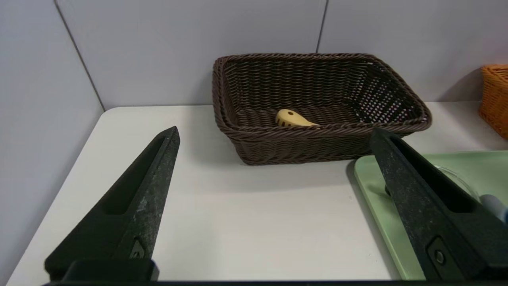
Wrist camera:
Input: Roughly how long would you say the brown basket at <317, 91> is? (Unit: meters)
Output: 0.298
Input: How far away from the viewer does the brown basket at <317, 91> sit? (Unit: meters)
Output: 0.486
